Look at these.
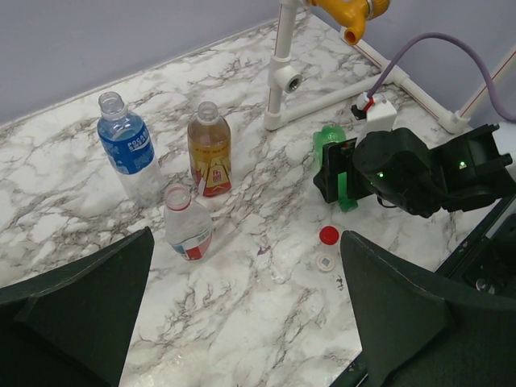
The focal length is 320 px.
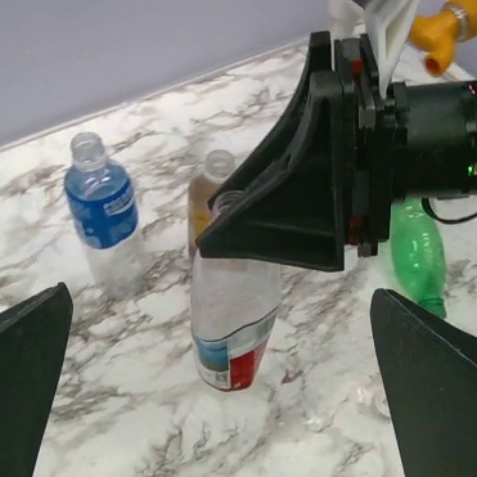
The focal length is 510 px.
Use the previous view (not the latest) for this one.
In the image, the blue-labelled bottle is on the left.
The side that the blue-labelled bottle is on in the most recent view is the left.
